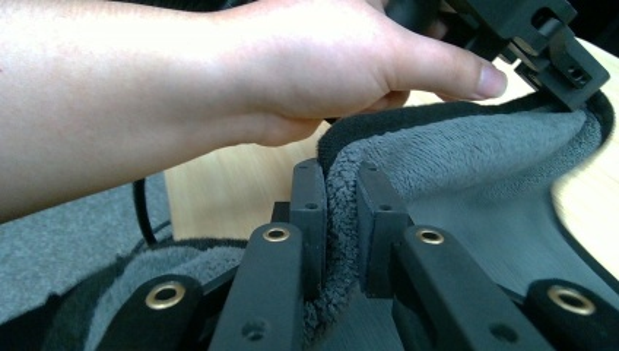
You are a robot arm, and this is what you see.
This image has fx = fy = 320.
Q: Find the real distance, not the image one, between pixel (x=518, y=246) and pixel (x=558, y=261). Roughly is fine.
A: 3 cm
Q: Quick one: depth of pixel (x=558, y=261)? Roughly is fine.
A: 21 cm
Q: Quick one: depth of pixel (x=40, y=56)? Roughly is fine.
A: 11 cm
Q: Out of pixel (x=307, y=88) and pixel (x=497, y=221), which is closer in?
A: Pixel (x=307, y=88)
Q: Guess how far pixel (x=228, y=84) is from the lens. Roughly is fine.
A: 13 cm
